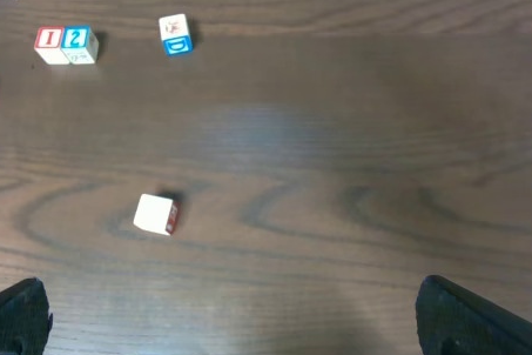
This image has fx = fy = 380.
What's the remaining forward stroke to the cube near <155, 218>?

229 millimetres

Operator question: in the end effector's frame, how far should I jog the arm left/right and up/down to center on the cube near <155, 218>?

left: 67 millimetres / down: 117 millimetres

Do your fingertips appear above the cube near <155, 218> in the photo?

no

